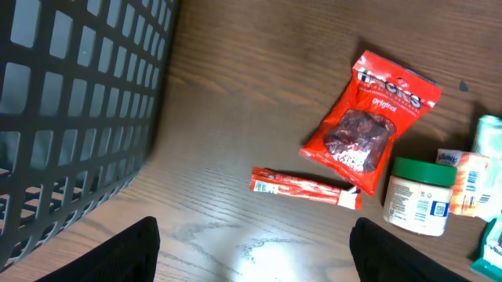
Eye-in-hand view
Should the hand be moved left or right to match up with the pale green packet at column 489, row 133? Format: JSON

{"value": "right"}

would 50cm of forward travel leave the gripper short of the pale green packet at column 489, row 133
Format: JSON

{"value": false}

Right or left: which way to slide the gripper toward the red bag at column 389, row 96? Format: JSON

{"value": "right"}

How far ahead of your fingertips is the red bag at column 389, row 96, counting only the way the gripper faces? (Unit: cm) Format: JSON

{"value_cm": 23.5}

